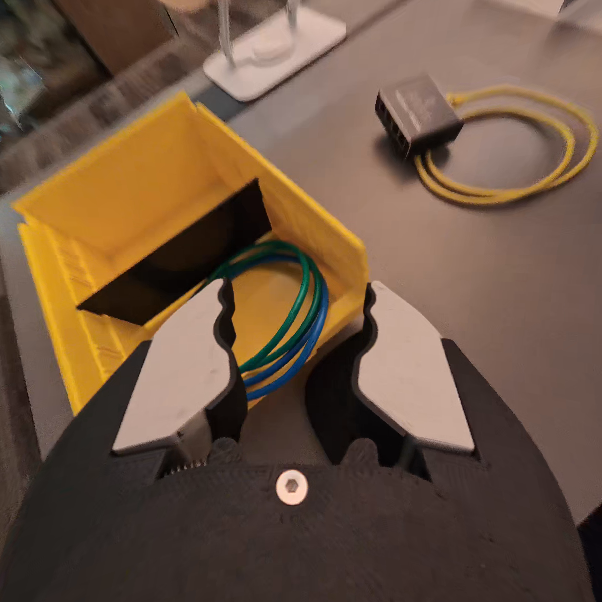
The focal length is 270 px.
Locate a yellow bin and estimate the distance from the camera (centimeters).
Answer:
(125, 201), 32.3 centimeters

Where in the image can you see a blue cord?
(312, 343)

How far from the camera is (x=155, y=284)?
266 millimetres

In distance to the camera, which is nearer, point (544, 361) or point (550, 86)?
point (544, 361)

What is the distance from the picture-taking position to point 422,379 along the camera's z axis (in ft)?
0.248

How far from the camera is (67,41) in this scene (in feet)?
6.939

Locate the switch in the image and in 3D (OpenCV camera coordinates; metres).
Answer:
(418, 116), at (0.130, -0.204, 0.295)

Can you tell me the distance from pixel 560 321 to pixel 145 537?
1.010ft

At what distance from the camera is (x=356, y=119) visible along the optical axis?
36.9 centimetres

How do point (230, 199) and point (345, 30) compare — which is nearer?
point (230, 199)

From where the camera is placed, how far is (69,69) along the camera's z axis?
2.001 meters

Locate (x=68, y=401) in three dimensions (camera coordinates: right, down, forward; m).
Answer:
(-0.251, 0.108, 0.292)

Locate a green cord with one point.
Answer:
[300,312]

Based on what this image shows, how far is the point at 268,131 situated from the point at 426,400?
17.09 inches

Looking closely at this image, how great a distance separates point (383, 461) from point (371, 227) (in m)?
0.268

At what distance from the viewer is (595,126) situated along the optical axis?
0.955ft

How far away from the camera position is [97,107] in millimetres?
1981

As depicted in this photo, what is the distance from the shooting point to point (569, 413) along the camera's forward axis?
20.4 cm

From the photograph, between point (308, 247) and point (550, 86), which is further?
point (550, 86)

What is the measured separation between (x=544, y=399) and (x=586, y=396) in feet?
0.094

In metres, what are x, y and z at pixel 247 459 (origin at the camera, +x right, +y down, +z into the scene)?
(-0.046, 0.138, 0.235)

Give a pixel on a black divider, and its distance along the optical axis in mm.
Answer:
(187,257), 268 mm
